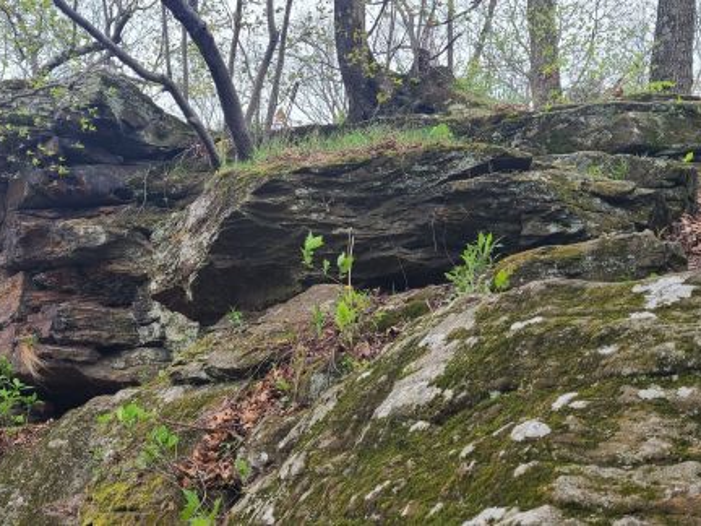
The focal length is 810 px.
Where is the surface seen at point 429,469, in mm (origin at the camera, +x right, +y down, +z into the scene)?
(254, 675, 2691)

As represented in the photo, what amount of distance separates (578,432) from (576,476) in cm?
22

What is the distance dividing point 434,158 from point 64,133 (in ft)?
17.5

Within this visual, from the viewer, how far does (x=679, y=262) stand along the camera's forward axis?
510 centimetres

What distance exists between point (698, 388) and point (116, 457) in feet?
13.5

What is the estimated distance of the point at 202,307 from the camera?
744 cm

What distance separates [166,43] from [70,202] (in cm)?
642

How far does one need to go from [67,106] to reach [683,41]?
910cm

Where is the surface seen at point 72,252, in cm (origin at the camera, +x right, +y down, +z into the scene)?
(-330, -13, 942)

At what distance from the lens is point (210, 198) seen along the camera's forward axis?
7.70 metres

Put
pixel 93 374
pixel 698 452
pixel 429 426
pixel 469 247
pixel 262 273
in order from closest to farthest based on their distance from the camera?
1. pixel 698 452
2. pixel 429 426
3. pixel 469 247
4. pixel 262 273
5. pixel 93 374

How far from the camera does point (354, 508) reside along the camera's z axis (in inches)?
108

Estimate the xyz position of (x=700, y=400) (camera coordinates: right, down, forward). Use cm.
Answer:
(99, 39, 243)

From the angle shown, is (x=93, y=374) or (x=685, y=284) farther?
(x=93, y=374)

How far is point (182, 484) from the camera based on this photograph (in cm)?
442

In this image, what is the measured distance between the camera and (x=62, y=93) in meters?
10.2

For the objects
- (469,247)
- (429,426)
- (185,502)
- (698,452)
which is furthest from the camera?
(469,247)

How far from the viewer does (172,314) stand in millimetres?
8869

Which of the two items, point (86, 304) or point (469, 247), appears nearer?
point (469, 247)

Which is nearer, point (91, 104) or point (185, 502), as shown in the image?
point (185, 502)

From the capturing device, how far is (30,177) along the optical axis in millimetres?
10199

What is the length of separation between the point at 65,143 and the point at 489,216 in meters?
5.98

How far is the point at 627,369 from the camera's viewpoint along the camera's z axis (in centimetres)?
268
